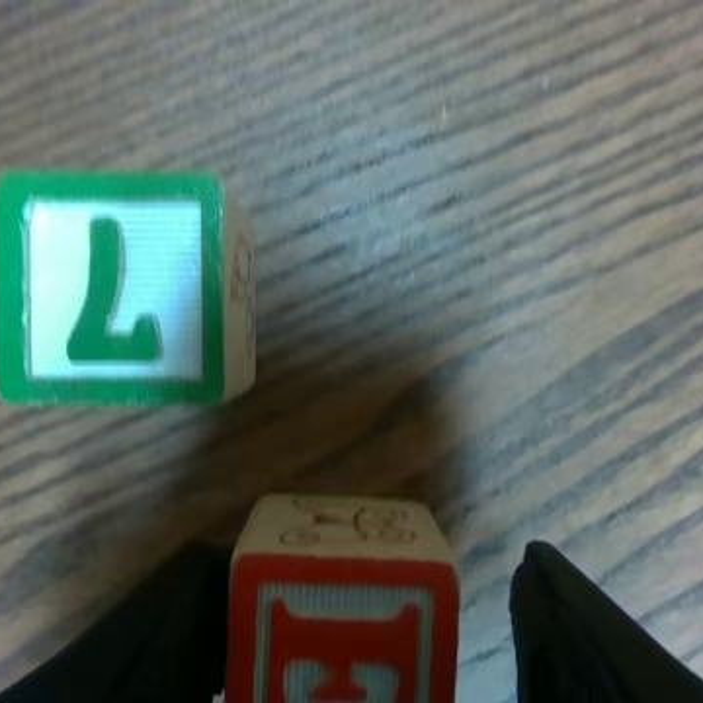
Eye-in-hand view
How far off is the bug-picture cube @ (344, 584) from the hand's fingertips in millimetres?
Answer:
21
